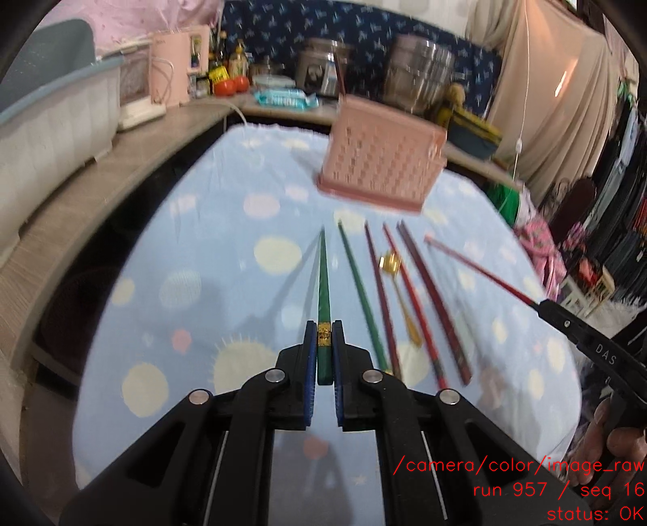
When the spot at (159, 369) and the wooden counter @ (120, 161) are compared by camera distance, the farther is the wooden counter @ (120, 161).
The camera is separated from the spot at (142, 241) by 24.3 centimeters.
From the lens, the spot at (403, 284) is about 28.1 centimeters away.
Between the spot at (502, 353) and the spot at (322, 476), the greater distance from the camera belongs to the spot at (502, 353).
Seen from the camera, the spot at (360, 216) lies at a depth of 35.1 centimeters.
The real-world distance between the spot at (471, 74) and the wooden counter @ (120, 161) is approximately 141.9 centimeters.
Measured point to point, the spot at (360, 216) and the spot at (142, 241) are 29.5 centimeters apart.
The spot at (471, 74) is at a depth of 80.8 centimeters.
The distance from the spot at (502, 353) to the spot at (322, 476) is 25.3 centimeters.
